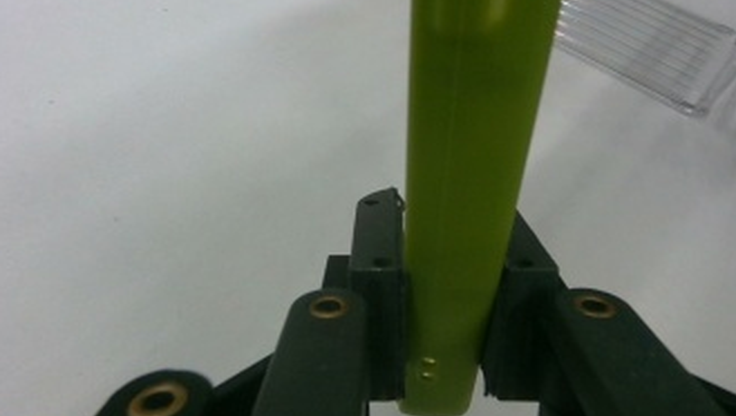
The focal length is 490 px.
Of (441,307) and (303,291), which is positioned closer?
(441,307)

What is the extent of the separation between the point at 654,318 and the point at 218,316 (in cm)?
15.1

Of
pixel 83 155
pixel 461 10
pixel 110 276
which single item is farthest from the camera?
pixel 83 155

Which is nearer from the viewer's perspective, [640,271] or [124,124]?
[640,271]

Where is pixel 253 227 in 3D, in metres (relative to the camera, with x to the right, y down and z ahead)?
(-0.041, 0.007, 0.178)

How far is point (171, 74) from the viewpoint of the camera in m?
0.220

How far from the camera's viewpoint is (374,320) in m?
0.080

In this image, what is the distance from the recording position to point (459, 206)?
2.66 inches

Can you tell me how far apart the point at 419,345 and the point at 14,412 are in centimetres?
12.1

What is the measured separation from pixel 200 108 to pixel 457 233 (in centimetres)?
17.0

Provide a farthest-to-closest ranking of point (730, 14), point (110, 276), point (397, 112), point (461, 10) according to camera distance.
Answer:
point (730, 14), point (397, 112), point (110, 276), point (461, 10)

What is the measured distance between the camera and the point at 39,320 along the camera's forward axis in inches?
5.98

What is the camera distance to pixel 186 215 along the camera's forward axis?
0.178 metres

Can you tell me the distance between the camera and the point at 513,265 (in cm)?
7.7

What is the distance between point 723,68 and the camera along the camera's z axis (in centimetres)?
22.7

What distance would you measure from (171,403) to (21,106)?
19.4cm

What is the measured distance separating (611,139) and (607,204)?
0.040m

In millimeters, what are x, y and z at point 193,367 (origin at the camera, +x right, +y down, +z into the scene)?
(-52, 47, 148)

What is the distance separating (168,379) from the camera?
0.064 m

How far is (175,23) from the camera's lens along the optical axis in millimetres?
242

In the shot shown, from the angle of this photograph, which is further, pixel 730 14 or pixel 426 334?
pixel 730 14

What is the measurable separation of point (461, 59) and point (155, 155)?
0.166 meters

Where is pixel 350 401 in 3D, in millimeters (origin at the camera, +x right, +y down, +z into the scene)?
(-2, 22, 55)
